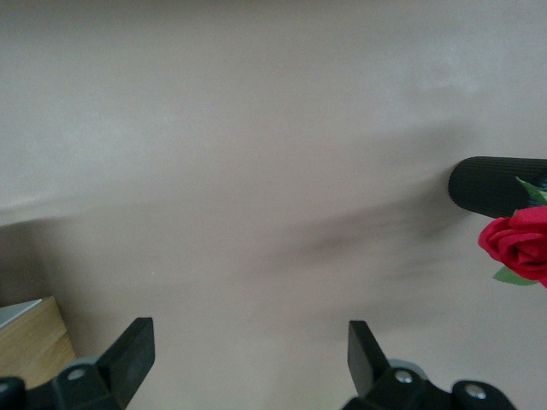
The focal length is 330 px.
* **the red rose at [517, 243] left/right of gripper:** Right
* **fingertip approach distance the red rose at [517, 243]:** 3.6 in
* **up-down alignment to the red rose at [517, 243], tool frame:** 0.8 in up
